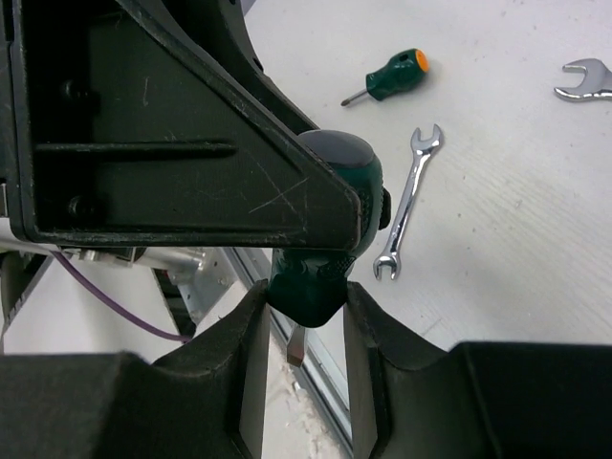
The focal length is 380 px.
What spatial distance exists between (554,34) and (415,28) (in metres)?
0.13

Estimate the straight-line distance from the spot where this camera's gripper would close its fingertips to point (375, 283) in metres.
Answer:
0.21

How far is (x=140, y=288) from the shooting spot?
551mm

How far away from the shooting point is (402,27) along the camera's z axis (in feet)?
1.30

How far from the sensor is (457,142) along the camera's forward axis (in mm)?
330

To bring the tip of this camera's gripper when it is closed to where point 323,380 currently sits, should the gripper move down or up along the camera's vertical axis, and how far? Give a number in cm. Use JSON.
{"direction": "down", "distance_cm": 11.5}

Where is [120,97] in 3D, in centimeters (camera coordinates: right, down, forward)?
(-5.0, -3.5, 9.7)

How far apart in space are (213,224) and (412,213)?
10.63 inches

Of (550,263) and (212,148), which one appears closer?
(212,148)

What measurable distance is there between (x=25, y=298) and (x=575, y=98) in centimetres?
99.9

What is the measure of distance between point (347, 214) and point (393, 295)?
0.26 meters

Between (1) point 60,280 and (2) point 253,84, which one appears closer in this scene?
(2) point 253,84

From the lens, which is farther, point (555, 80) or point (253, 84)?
point (555, 80)

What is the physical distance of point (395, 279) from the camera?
33.3 cm

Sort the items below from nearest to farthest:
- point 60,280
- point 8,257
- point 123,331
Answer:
point 123,331
point 60,280
point 8,257

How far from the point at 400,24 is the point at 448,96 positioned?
0.371 ft

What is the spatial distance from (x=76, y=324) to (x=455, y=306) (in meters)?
0.63

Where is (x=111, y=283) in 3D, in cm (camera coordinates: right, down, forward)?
(-32.0, 8.3, 60.0)

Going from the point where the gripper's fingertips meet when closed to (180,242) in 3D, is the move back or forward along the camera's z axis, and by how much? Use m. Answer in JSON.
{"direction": "back", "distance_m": 0.054}

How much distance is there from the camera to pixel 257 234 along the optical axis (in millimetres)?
94

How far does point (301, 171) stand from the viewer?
90mm

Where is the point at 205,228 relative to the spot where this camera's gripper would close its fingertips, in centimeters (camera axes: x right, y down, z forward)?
(-2.5, -2.4, -5.2)

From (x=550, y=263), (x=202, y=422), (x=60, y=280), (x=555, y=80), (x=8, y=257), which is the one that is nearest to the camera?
(x=202, y=422)

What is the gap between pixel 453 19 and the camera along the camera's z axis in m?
0.36

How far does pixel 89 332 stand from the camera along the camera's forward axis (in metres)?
0.61

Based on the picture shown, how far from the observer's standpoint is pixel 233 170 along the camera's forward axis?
93 mm

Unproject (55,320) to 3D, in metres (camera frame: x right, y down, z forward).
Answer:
(-0.473, 0.165, 0.690)
